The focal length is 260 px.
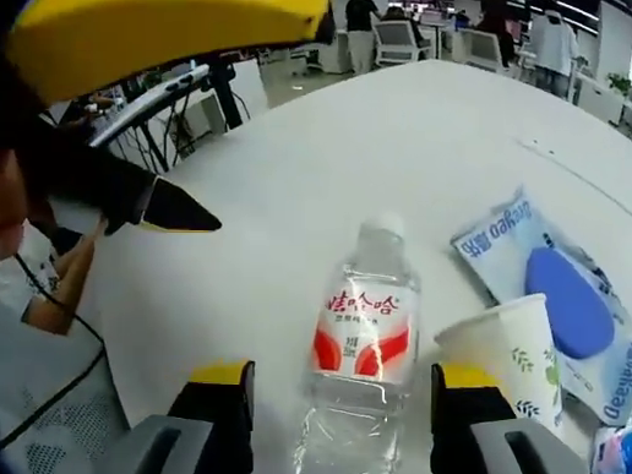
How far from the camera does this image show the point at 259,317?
0.186m

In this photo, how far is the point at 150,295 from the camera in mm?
224

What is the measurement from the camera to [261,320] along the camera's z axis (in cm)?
18.4

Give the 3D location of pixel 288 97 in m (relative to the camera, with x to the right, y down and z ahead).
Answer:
(-0.382, -1.779, 2.942)

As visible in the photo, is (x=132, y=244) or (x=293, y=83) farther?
(x=293, y=83)

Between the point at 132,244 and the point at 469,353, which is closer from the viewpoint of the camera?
the point at 469,353

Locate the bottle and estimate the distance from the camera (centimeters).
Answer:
(359, 358), 10.1 centimeters

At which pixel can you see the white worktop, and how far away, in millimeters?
(304, 174), 302 millimeters

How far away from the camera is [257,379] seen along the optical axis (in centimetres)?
15.3

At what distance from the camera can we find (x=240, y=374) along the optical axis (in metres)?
0.093

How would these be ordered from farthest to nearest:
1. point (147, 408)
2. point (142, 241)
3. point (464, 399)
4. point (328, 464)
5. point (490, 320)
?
point (142, 241)
point (147, 408)
point (328, 464)
point (490, 320)
point (464, 399)

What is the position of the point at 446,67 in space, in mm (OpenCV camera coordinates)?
(415, -576, 645)

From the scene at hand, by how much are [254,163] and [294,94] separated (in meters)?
3.154

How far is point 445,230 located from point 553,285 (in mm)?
108

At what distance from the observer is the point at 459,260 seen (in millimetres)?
183

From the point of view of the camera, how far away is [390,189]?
25.5cm

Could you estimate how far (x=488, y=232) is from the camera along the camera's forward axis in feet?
0.578

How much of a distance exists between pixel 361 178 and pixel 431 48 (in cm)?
328.9

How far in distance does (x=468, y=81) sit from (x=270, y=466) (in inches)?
32.75
